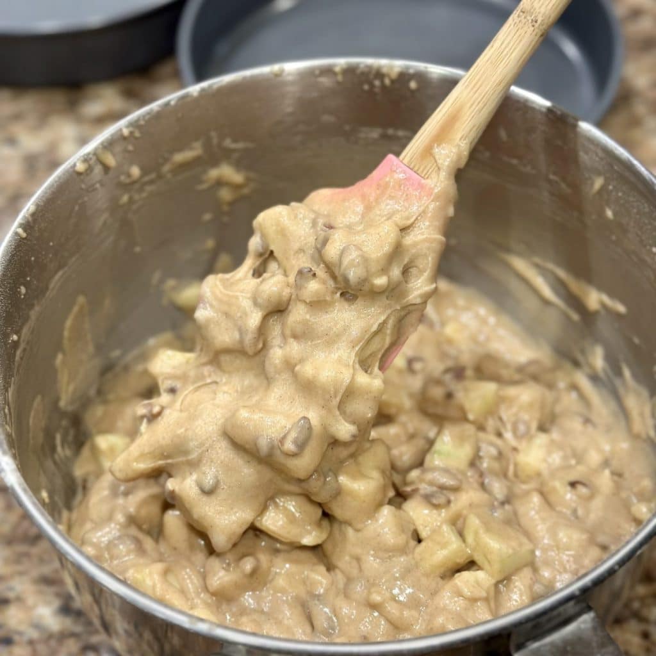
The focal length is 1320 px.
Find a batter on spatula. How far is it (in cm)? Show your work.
Pixel: (295, 354)
Opposite edges: (190, 521), (442, 151)
Span in pixels = sqrt((442 - 190)^2 + (521 - 151)^2) = 448 px
Actual span: about 12.8 cm
Distance from the camera = focal length * actual span / span in pixels = 1320 * 12.8 / 448 = 37.7 cm
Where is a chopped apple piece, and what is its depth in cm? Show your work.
Pixel: (362, 485)
Opposite edges: (344, 521), (384, 443)
Span in pixels = sqrt((384 - 344)^2 + (521 - 443)^2) = 88 px
Actual span: about 2.5 cm
Distance from the camera = focal length * actual span / span in pixels = 1320 * 2.5 / 88 = 37.5 cm
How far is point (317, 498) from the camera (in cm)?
38.0
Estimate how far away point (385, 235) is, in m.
0.366
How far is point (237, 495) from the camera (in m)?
0.376
